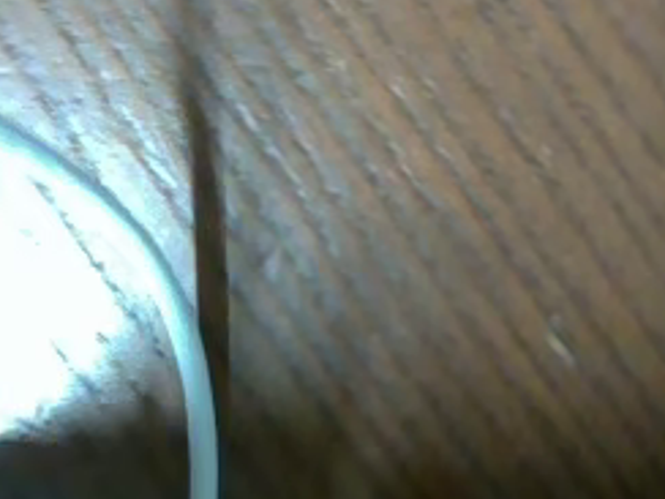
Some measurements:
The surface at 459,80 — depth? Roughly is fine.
4 in, roughly.

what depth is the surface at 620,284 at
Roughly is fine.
The depth is 4 in.

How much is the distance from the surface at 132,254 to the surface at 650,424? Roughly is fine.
Close to 2 in.

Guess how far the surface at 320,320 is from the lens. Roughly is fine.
It's roughly 4 in from the lens.

